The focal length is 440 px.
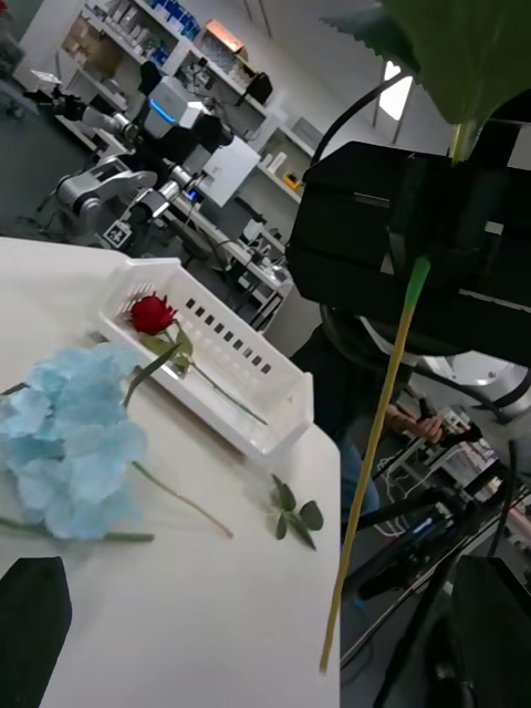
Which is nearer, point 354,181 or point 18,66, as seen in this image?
point 354,181

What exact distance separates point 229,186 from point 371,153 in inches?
116.53

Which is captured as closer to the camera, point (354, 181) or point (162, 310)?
point (354, 181)

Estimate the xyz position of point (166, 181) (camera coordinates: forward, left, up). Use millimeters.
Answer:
(2104, 470, 840)

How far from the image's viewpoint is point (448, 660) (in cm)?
194.6

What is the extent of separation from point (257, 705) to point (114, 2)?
23.496 feet

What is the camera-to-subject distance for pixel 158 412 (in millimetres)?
609

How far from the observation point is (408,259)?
0.464 ft

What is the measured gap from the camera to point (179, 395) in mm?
635

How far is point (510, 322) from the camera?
15.2 centimetres

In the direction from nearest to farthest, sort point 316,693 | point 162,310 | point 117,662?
1. point 117,662
2. point 316,693
3. point 162,310

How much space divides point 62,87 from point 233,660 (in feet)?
7.206

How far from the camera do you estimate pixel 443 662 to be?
195.9 centimetres

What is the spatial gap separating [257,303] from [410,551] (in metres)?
3.621

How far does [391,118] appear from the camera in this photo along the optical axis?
16.917ft

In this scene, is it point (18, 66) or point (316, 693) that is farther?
point (18, 66)

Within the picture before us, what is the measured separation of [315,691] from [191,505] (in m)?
0.220

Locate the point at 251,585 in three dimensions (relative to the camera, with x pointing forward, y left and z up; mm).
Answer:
(466, 12, -251)

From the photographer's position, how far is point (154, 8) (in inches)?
210.52

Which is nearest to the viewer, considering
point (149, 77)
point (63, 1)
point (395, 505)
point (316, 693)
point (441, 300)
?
point (441, 300)

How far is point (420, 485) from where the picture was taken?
4125 millimetres

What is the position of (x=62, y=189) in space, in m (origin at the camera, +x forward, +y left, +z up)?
(1.901, 0.885, 0.728)

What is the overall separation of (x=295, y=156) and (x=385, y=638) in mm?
5377
